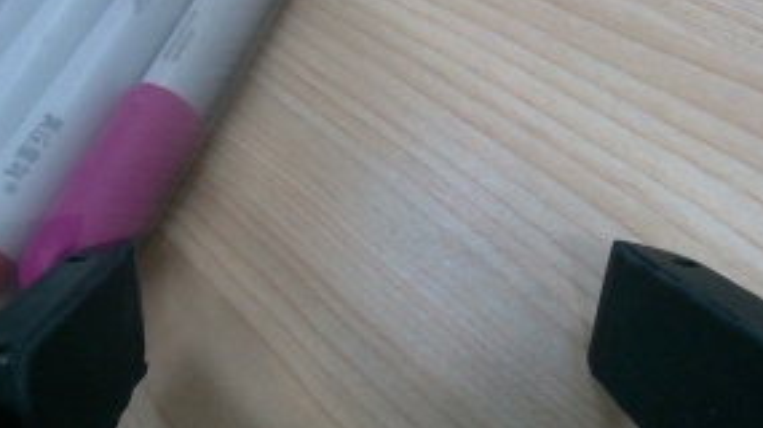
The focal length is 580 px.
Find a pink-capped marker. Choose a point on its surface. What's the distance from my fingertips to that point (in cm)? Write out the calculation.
Where the fingertips would meet: pixel (355, 279), depth ≈ 11.2 cm
Pink-capped marker: pixel (132, 167), depth ≈ 11.2 cm
Forward = object depth - fingertip depth = 11.2 - 11.2 = 0.0 cm
Right of the fingertips ≈ -4.3 cm
Down from the fingertips ≈ -2.2 cm
Total distance = √(forward² + right² + down²) = √(0.0² + (-4.3)² + (-2.2)²) = 4.8 cm
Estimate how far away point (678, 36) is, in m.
0.135
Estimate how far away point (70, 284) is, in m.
0.076
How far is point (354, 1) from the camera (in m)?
0.152
